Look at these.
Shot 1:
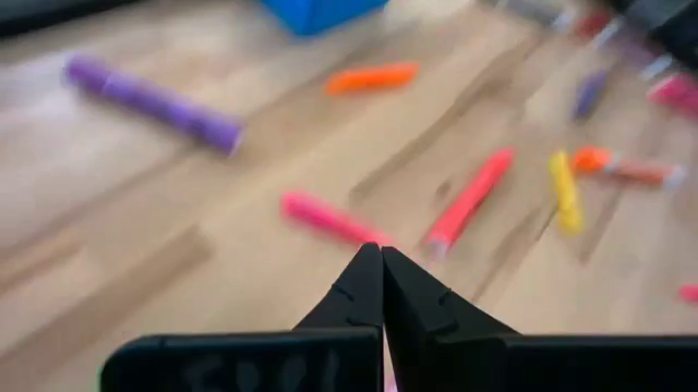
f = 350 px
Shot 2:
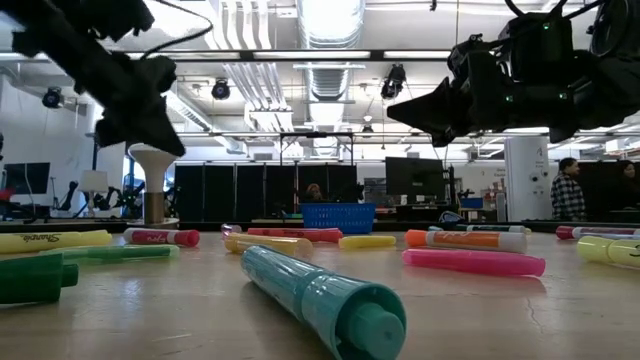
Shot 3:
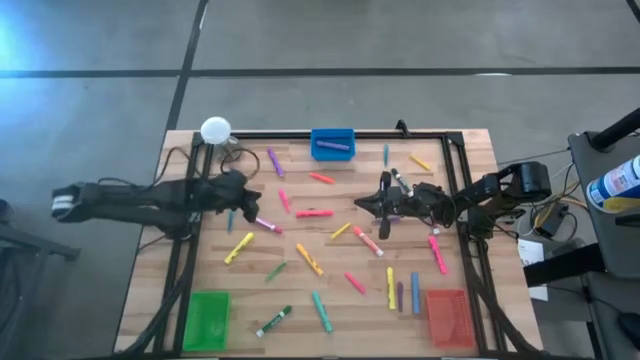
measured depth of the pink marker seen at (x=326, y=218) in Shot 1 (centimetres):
23.4
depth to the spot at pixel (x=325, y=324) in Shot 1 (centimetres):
6.0
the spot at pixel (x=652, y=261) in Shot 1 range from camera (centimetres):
30.8
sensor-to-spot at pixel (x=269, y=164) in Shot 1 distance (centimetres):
24.8
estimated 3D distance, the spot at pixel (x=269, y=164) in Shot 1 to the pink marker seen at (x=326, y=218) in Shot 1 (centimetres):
5.7
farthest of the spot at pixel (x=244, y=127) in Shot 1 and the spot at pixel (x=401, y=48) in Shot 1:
spot at pixel (x=401, y=48) in Shot 1
